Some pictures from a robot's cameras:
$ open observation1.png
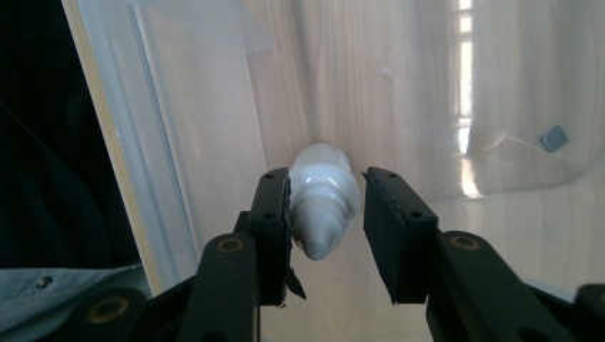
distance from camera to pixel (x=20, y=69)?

Pixel (x=20, y=69) has a depth from the camera of 19.5cm.

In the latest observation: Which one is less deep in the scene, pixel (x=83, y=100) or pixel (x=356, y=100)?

Out of pixel (x=83, y=100) and pixel (x=356, y=100), closest to the camera is pixel (x=356, y=100).

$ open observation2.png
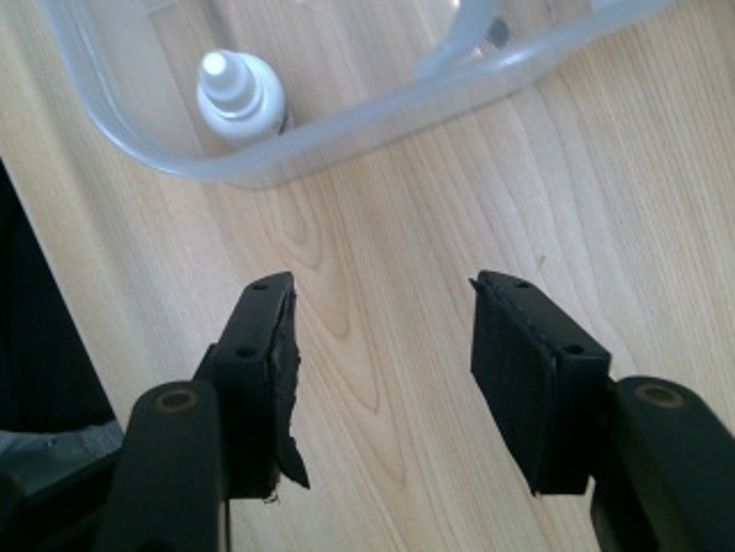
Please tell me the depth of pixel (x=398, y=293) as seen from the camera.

The camera is separated from pixel (x=398, y=293) by 24.1cm.

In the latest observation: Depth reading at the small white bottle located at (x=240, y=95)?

From where the picture was taken, the small white bottle located at (x=240, y=95) is about 15.4cm away.

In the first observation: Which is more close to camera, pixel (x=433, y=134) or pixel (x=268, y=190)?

When pixel (x=433, y=134) and pixel (x=268, y=190) are compared by distance to the camera, the closer is pixel (x=268, y=190).

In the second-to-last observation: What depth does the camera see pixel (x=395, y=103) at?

Pixel (x=395, y=103) appears at a camera distance of 15.7cm.

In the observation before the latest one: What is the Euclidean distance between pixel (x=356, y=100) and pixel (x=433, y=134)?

The 3D distance between pixel (x=356, y=100) and pixel (x=433, y=134) comes to 4.4cm.

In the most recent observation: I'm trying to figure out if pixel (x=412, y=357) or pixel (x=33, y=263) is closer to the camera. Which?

Looking at pixel (x=412, y=357) and pixel (x=33, y=263), the camera sits closer to pixel (x=412, y=357).

